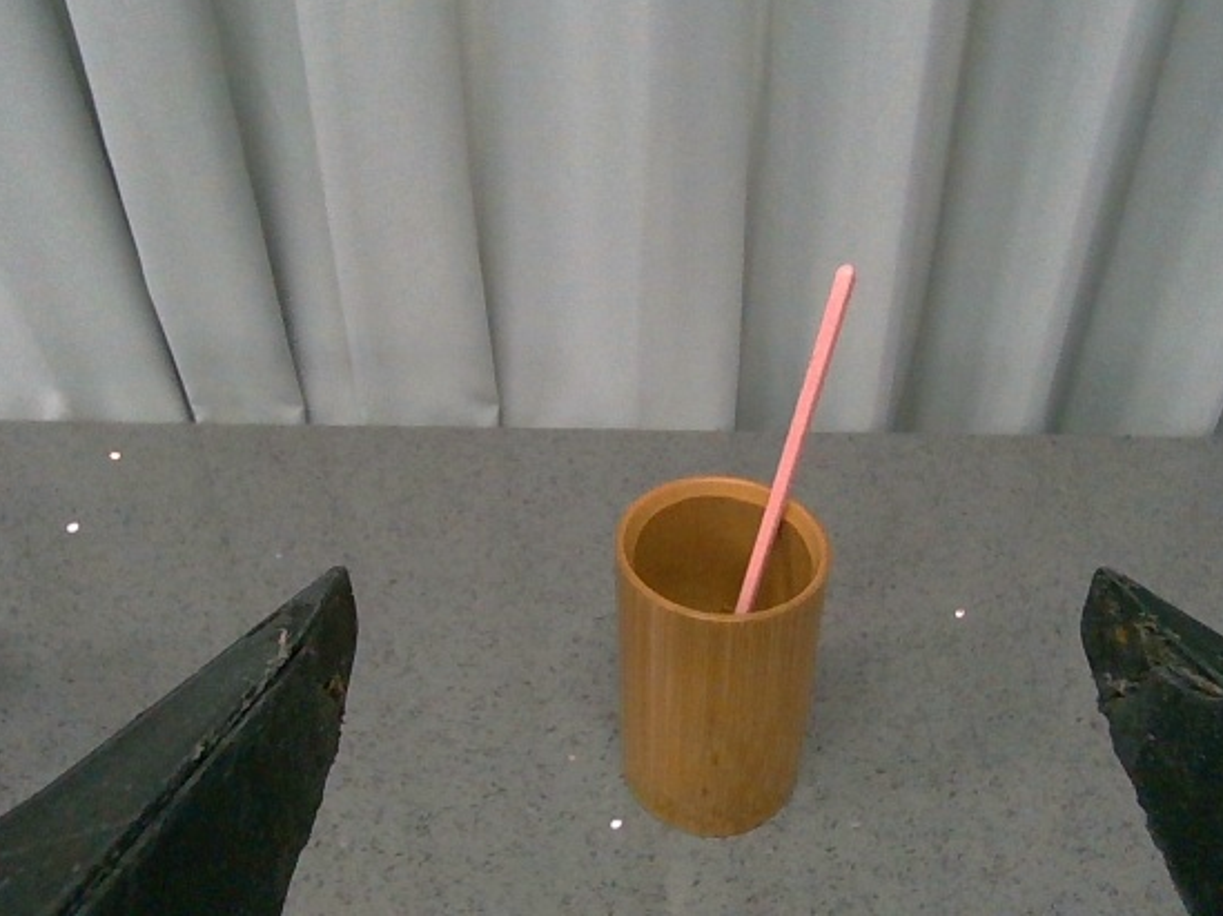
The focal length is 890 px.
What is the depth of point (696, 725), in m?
0.338
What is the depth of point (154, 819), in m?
0.065
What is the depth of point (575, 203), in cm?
56.7
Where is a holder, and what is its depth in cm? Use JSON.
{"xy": [718, 689], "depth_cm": 32.6}
